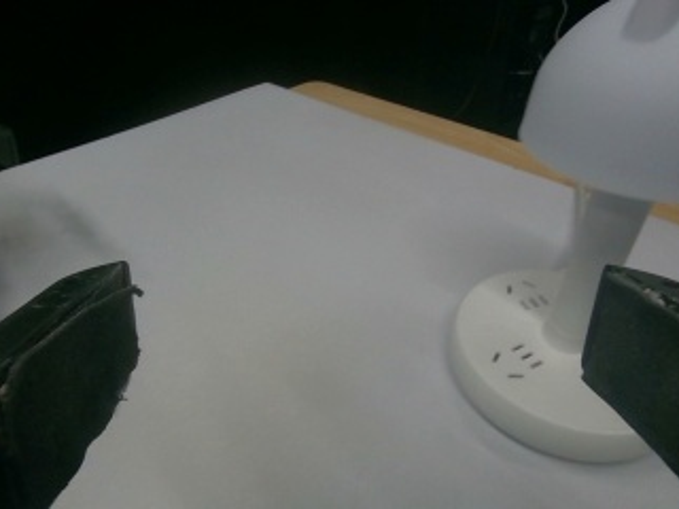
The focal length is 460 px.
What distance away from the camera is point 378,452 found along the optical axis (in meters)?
0.237

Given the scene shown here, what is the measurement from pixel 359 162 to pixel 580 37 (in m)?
0.316

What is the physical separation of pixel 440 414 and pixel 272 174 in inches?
11.54

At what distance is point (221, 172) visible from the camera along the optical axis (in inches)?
18.44

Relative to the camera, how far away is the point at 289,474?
0.228m

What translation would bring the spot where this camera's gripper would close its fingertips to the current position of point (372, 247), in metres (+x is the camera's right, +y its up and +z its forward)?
(0.024, 0.014, 0.257)

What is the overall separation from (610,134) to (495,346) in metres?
0.130

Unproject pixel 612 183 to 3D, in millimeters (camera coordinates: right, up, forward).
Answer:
(93, 24, 164)

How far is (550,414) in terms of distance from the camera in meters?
0.221

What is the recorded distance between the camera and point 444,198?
0.424 m

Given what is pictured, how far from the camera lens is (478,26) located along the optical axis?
5.352 feet

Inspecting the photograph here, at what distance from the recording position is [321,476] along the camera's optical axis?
8.97 inches

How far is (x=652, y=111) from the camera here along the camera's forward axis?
0.496ft

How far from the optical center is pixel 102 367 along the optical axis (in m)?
0.073

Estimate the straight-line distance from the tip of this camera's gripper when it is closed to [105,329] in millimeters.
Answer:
56

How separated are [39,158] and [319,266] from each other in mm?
425

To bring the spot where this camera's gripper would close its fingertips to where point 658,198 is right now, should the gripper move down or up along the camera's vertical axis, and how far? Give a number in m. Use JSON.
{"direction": "up", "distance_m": 0.027}

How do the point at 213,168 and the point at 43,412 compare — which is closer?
the point at 43,412

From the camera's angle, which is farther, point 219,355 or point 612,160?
point 219,355

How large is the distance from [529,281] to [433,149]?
24.2cm

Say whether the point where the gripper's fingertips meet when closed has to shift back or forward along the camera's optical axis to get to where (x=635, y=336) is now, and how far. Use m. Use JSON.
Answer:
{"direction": "back", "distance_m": 0.034}

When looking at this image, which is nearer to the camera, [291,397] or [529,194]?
[291,397]

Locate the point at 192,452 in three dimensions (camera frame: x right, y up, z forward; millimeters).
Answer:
(-78, -104, 236)

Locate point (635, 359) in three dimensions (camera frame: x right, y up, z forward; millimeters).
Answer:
(49, -17, 79)

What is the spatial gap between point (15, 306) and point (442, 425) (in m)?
0.304

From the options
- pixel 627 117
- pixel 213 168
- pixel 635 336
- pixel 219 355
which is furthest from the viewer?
pixel 213 168

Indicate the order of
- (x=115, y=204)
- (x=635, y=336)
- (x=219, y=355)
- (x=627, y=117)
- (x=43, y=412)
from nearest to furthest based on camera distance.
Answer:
(x=43, y=412), (x=635, y=336), (x=627, y=117), (x=219, y=355), (x=115, y=204)
